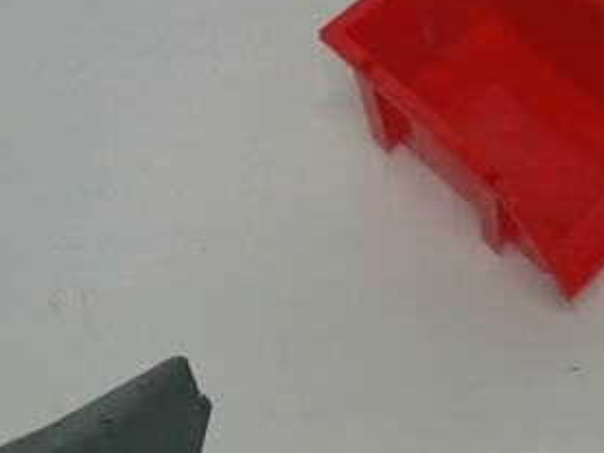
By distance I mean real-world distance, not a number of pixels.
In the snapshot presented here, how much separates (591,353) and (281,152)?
8.31 inches

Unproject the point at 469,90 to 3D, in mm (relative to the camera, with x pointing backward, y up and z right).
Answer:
(-492, 79, 98)

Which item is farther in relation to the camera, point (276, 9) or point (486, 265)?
point (276, 9)

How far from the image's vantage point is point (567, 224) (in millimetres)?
442

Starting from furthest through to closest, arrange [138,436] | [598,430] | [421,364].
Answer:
[421,364]
[598,430]
[138,436]

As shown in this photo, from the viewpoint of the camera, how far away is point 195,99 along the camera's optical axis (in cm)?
53.6

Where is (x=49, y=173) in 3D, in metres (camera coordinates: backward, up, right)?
(-0.536, 0.030, -0.145)

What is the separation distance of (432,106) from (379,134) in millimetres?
39

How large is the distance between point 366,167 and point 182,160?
0.358 ft

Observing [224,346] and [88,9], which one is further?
[88,9]

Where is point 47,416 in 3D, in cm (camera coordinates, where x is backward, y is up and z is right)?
(-46.8, -10.0, -13.0)

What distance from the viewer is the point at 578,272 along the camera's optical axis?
1.303 ft

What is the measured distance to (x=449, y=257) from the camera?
17.83 inches

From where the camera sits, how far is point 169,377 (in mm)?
136

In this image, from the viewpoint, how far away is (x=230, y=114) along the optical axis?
52.6 centimetres

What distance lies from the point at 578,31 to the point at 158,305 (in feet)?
0.885

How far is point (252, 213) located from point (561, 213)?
0.563ft

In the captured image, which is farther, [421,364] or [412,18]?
[412,18]

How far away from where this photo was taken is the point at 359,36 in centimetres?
44.7

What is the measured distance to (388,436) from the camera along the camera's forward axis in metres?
0.419

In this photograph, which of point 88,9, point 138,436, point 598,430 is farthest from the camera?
point 88,9

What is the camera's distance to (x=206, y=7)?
567mm

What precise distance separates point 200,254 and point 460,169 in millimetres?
154
